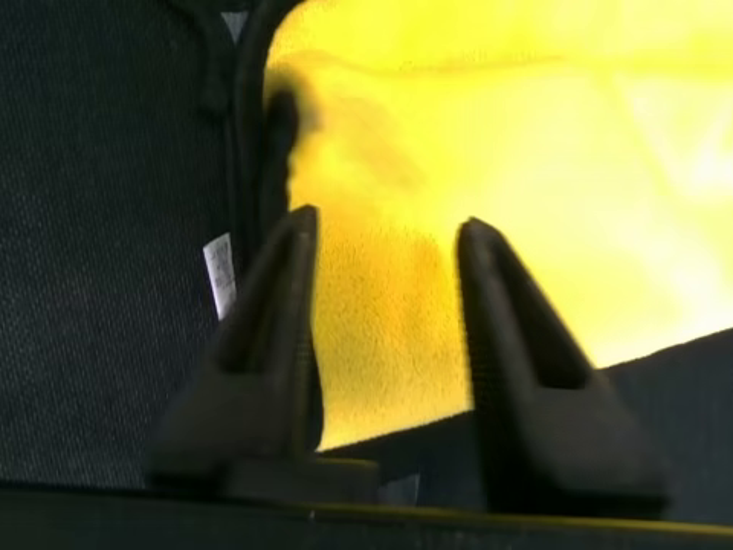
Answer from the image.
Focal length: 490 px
Any idea how far the surface at (x=393, y=257) is from the cloth at (x=539, y=155)? In meters, please. The vector from the surface at (x=393, y=257) to the cloth at (x=539, y=155) has a length of 0.071 m.
What's the length of the vector from the surface at (x=663, y=396) to the surface at (x=115, y=177)? In meters, please. The surface at (x=663, y=396) and the surface at (x=115, y=177) are 0.255 m apart.
Guess how far the cloth at (x=539, y=155) is from the lens. In meters, please. The camera depth at the cloth at (x=539, y=155) is 0.189 m.
From the camera, how far is the surface at (x=393, y=257)? In meters, please. Looking through the camera, the surface at (x=393, y=257) is about 0.168 m away.
Using depth, how far is the surface at (x=541, y=49) from the surface at (x=40, y=194)? In meters, please. The actual distance between the surface at (x=541, y=49) and the surface at (x=40, y=194) is close to 0.185 m.
